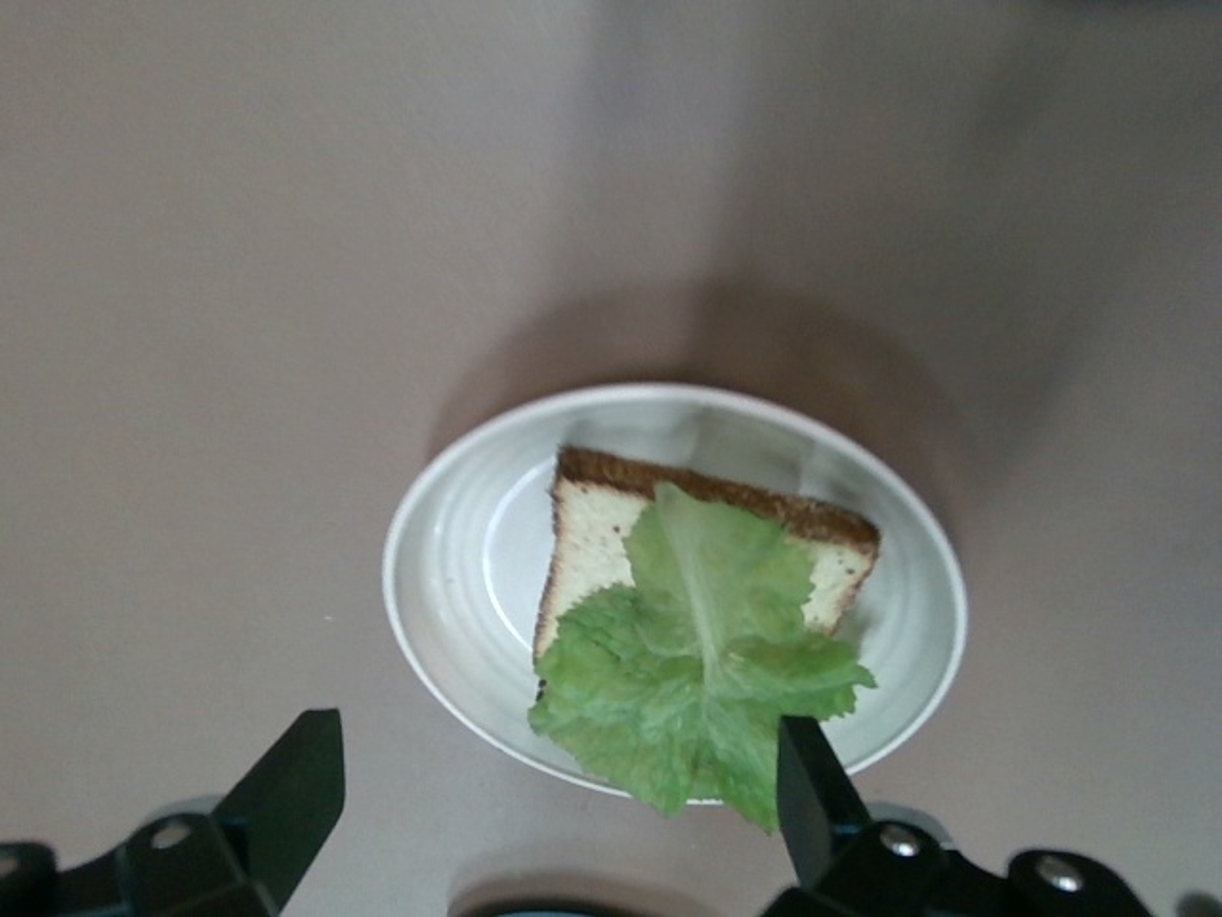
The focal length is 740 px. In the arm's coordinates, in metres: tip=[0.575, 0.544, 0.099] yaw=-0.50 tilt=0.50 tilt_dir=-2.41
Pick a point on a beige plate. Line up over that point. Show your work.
Beige plate: at (457, 575)
Going straight down, the gripper lands at: (625, 503)
Error right in the picture ≈ -0.063 m
Error up in the picture ≈ -0.045 m
Picture right, in the arm's axes = (cos(yaw), sin(yaw)) = (cos(-0.50), sin(-0.50)) = (0.878, -0.479)
Picture up, in the arm's axes = (-sin(yaw), cos(yaw)) = (0.479, 0.878)
Move = error right × picture right + error up × picture up = -0.063 × (0.878, -0.479) + (-0.045) × (0.479, 0.878) = (-0.077, -0.009) m
New position = tip + move = (0.575, 0.544) + (-0.077, -0.009) = (0.498, 0.535) m
Length of the move = √((-0.077)² + (-0.009)²) = 0.078 m
Lined up already (within 0.02 m)? 0.078 ≥ 0.02, so no
